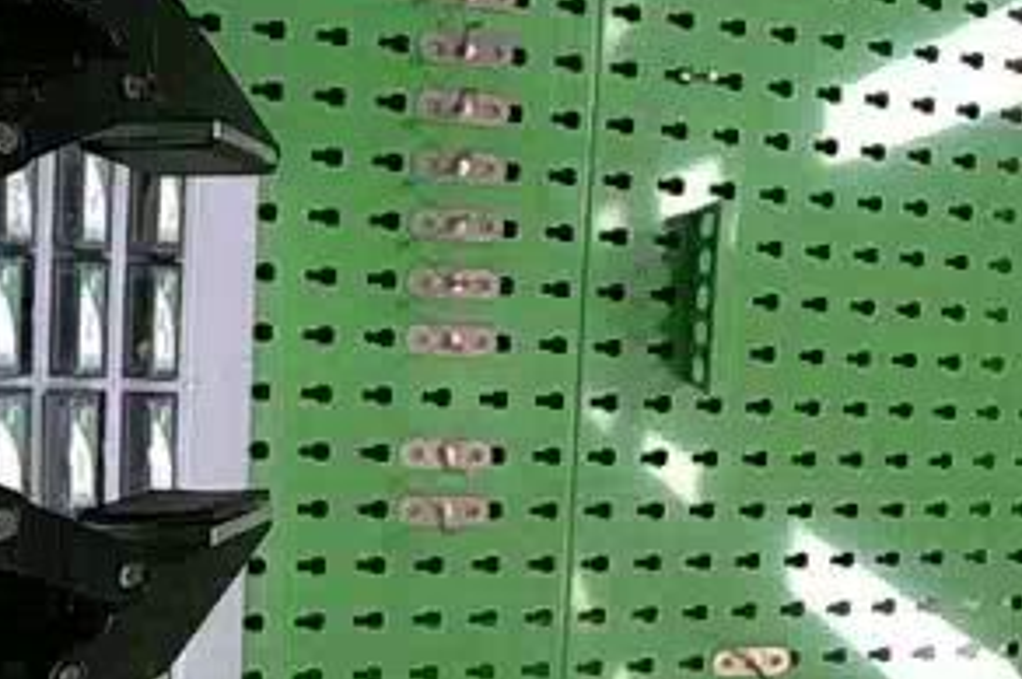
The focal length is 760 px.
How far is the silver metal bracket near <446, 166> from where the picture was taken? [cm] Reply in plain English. Maybe 71.6 cm.
